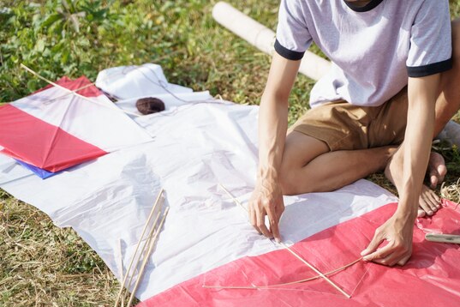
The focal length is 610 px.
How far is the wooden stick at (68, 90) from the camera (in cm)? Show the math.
Edge pixels: (44, 102), (91, 99)
Actual size ≈ 25.2 cm
Size in pixels = √((91 - 44)² + (102 - 99)²) = 47 px
Depth = focal length × actual size / size in pixels = 610 × 25.2 / 47 = 327.1 cm
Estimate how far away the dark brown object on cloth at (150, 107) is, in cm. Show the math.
Edge pixels: (136, 108), (164, 102)
Actual size ≈ 14.9 cm
Size in pixels = √((164 - 136)² + (108 - 102)²) = 29 px
Depth = focal length × actual size / size in pixels = 610 × 14.9 / 29 = 313.4 cm
